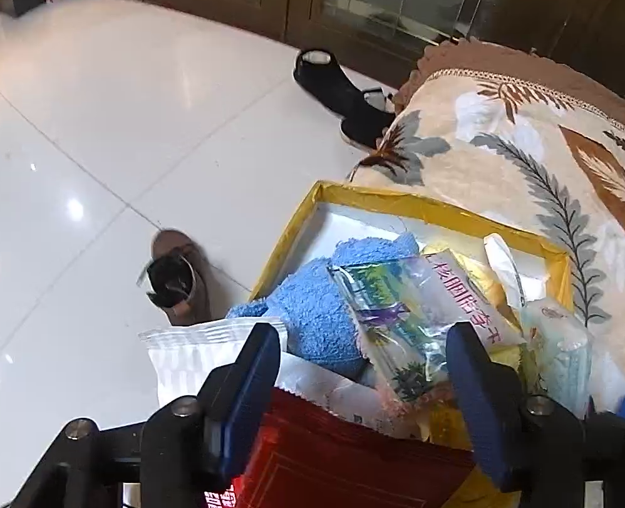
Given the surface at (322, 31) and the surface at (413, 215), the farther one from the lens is the surface at (322, 31).
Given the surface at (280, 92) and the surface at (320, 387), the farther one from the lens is the surface at (280, 92).
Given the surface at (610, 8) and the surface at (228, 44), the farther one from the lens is the surface at (228, 44).
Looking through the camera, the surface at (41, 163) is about 33 in away.
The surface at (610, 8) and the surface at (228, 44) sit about 47 in from each other.
